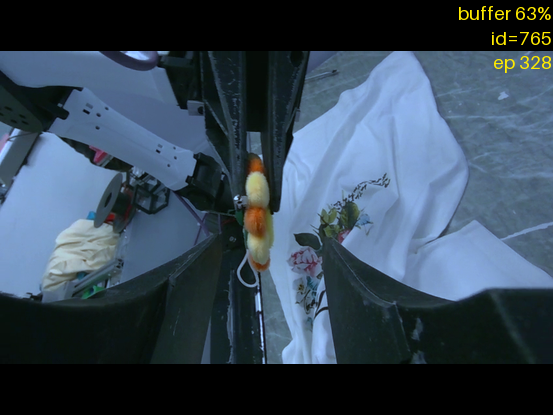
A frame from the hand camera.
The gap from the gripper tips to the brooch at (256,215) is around 0.021 m.
